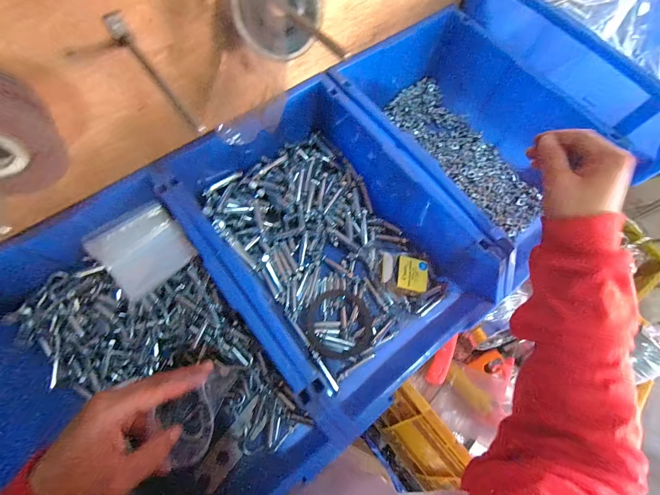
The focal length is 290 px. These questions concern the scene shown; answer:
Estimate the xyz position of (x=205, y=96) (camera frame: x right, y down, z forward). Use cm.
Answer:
(-15.7, -19.1, 37.1)

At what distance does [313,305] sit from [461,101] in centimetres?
52.9

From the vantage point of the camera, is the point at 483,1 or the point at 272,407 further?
the point at 483,1

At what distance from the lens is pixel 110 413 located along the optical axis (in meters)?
0.244

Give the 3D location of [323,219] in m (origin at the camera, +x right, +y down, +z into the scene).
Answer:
(-0.012, -0.049, 0.519)

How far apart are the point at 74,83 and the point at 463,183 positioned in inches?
23.51

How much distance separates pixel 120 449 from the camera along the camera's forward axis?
0.817 feet

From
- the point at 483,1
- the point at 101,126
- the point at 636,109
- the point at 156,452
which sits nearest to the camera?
the point at 156,452

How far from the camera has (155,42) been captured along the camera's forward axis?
0.296m

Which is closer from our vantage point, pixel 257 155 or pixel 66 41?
pixel 66 41

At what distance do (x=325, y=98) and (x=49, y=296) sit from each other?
1.629ft

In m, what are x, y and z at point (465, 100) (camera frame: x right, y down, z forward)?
(0.287, -0.312, 0.618)

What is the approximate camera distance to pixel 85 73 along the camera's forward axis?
0.929ft

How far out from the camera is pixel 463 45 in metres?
0.566

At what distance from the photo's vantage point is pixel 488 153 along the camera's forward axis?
1.998 ft

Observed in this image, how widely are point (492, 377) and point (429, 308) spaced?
278 mm

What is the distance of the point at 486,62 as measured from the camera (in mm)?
556

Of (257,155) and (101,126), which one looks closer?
(101,126)

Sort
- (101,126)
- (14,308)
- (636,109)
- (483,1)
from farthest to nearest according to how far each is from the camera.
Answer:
(483,1) → (636,109) → (14,308) → (101,126)

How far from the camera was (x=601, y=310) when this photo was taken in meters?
0.281

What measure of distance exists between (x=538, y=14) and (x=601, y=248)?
0.420m

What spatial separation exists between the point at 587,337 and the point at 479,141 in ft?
1.473

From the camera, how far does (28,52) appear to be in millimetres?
242
